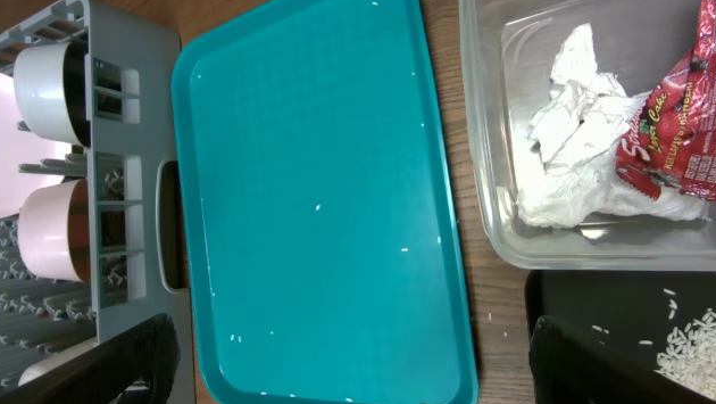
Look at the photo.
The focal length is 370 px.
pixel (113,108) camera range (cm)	38.2
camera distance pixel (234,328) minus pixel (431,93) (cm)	10.0
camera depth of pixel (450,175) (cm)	30.6
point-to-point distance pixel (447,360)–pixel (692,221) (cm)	19.4
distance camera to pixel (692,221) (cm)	23.5
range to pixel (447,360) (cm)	30.2
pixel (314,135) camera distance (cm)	36.1
